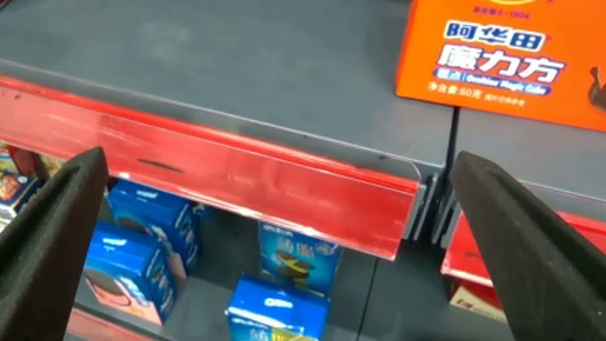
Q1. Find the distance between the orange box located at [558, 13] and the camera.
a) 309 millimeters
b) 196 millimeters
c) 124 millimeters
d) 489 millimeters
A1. b

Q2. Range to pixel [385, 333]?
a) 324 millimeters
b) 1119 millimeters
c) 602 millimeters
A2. c

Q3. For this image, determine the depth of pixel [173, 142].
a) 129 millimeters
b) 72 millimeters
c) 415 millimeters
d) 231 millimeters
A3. d

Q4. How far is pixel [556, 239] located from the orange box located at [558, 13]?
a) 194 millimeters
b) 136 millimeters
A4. b

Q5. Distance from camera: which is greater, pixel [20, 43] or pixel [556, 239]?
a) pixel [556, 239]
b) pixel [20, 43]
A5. b

